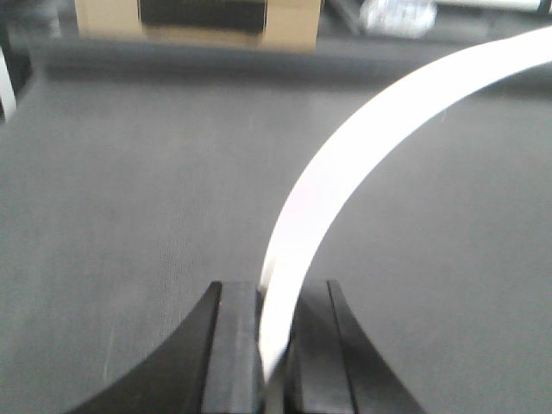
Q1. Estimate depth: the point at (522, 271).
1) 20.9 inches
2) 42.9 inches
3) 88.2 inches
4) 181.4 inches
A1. 1

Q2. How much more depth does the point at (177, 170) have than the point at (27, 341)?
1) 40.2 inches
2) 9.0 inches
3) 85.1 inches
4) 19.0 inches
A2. 2

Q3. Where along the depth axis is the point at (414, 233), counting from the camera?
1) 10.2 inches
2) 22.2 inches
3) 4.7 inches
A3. 2

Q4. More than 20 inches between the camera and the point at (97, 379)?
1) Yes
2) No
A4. 2

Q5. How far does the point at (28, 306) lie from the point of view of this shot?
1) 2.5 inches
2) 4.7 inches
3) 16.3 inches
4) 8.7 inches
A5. 3

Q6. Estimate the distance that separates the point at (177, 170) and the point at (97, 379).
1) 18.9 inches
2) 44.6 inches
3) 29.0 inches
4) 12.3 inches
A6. 4

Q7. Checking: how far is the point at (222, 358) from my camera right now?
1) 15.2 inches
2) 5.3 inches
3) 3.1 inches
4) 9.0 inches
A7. 3

